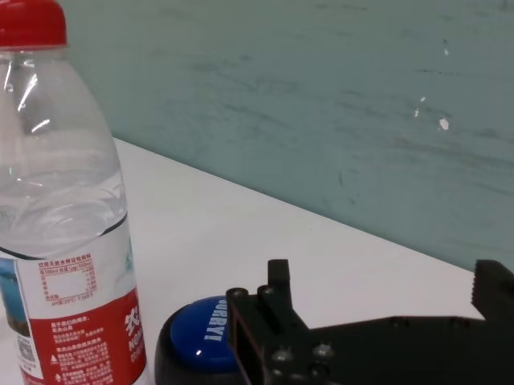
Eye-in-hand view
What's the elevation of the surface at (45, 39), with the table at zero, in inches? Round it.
It's 8 inches up.
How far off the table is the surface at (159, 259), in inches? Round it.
Its height is 0 inches.
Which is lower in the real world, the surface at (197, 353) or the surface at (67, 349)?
It's the surface at (197, 353).
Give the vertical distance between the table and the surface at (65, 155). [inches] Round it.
It's 6 inches up.
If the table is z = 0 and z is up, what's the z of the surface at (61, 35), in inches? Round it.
Its height is 8 inches.
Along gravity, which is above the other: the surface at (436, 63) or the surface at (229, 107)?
The surface at (436, 63) is higher.
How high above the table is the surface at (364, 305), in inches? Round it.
Its height is 0 inches.
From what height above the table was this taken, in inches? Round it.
The camera is at 9 inches.
